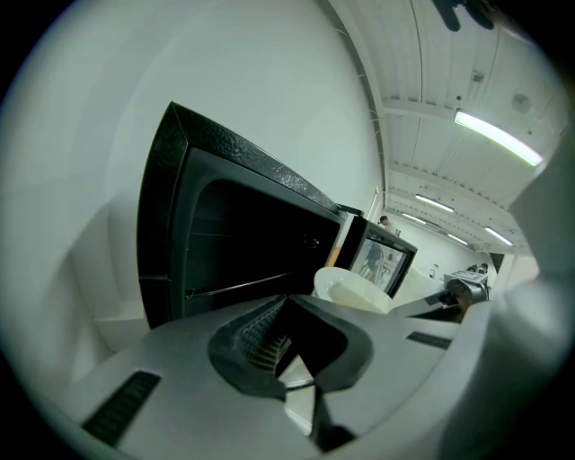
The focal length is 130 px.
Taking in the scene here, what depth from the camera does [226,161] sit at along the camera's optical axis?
0.083m

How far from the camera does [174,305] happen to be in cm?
8.3

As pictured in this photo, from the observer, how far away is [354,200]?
1838 mm

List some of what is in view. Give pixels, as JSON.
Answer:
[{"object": "wire rack", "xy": [238, 286]}, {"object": "plate", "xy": [355, 293]}]

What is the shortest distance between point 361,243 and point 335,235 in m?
0.067

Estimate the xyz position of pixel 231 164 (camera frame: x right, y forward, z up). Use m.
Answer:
(-0.040, 0.086, 0.046)

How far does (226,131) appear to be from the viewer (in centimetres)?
7.4

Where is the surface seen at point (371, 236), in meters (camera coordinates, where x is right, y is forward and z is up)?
(0.223, 0.329, -0.020)

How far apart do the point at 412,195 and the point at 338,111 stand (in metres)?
3.724

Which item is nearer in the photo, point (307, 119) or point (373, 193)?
point (307, 119)

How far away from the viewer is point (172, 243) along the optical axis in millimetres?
73

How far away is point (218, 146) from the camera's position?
0.246 feet

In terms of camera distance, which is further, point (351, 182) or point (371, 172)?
point (371, 172)

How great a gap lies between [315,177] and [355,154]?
832 millimetres

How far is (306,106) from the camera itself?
65.5 cm

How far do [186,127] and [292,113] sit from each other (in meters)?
0.809

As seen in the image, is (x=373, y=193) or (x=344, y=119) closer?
(x=344, y=119)

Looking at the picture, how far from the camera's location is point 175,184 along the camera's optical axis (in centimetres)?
6.4
